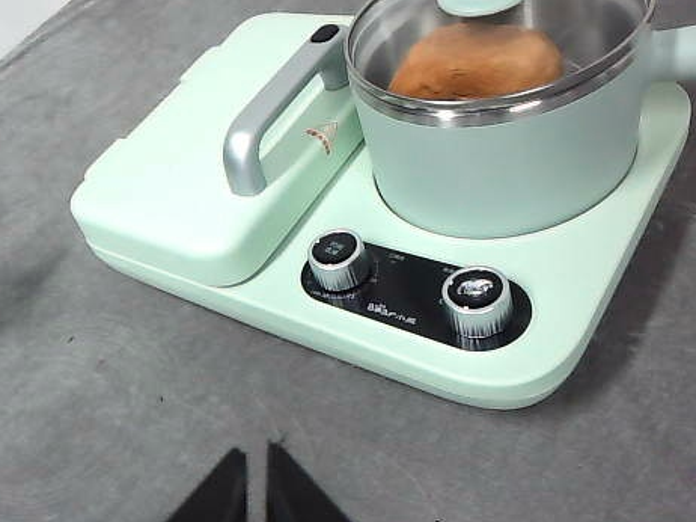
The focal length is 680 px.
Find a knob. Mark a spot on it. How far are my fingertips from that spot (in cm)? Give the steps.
Where the fingertips would meet: pixel (258, 470), depth ~ 12.3 cm
Knob: pixel (339, 263), depth ~ 38.5 cm
Forward = object depth - fingertip depth = 38.5 - 12.3 = 26.2 cm
Right of the fingertips ~ 4.8 cm
Down from the fingertips ~ -5.5 cm
Straight-line distance = sqrt(forward**2 + right**2 + down**2) = sqrt(26.2**2 + 4.8**2 + (-5.5)**2) = 27.2 cm
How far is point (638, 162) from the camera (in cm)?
38.7
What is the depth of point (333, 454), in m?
0.393
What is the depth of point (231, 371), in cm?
45.6
